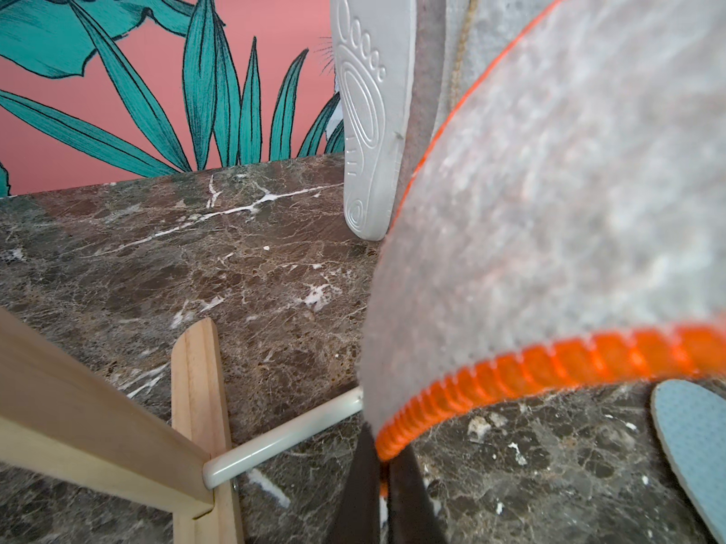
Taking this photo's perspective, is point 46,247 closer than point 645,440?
No

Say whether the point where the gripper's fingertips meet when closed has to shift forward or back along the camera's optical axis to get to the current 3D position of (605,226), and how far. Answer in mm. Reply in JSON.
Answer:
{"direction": "back", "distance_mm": 58}

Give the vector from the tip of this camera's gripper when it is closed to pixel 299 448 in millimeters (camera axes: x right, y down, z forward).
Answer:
(-46, 57, 105)

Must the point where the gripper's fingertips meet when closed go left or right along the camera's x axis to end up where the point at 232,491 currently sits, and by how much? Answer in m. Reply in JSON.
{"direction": "left", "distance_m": 0.080}

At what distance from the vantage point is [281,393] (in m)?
0.225

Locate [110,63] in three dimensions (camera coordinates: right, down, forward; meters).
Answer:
(-0.288, -0.224, 0.364)

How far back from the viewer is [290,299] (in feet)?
0.914

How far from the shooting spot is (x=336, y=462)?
0.637 feet

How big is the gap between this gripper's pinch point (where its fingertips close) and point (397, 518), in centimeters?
3.4

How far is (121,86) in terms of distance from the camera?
381 mm

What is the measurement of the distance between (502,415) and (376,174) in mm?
190

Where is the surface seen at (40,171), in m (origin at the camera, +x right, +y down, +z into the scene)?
(-0.419, -0.124, 0.425)

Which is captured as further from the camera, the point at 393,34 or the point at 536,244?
the point at 393,34

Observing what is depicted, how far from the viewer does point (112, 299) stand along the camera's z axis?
0.293 meters

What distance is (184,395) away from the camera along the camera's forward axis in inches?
8.54

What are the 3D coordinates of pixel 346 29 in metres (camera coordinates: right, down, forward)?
(-0.011, -0.157, 0.208)

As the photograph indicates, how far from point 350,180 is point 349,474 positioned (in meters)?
0.237

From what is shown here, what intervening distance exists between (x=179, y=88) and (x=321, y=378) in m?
0.385

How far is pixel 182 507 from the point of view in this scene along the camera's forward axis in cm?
16.0

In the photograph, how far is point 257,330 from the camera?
0.856 feet

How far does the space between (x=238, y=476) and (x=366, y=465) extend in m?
0.157

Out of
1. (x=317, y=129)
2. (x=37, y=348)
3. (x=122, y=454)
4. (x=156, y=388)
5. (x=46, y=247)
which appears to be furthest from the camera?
(x=317, y=129)

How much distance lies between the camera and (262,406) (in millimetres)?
220

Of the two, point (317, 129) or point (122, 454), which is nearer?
point (122, 454)

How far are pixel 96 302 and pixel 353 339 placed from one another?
0.235m

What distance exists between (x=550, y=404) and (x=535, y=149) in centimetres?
21.7

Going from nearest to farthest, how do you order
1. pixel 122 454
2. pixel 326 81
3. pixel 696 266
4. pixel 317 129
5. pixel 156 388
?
pixel 696 266
pixel 122 454
pixel 156 388
pixel 326 81
pixel 317 129
